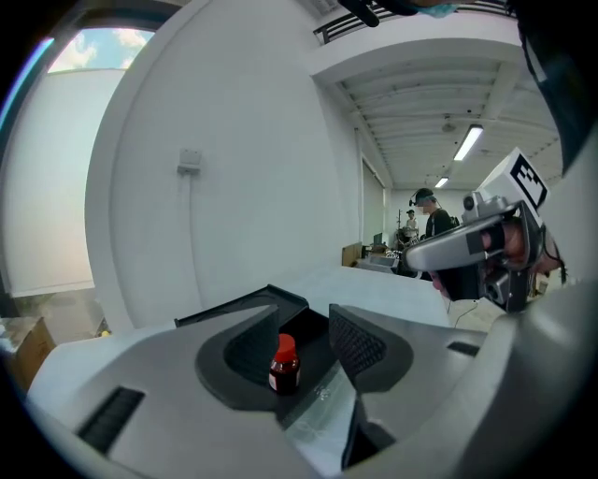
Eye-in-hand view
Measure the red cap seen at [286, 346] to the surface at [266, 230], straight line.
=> My estimate is 62.3 cm.
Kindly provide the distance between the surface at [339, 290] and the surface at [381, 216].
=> I get 434.9 cm.
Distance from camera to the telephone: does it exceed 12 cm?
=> No telephone in view, so I can't say.
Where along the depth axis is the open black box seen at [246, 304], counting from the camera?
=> The depth is 29.7 cm.
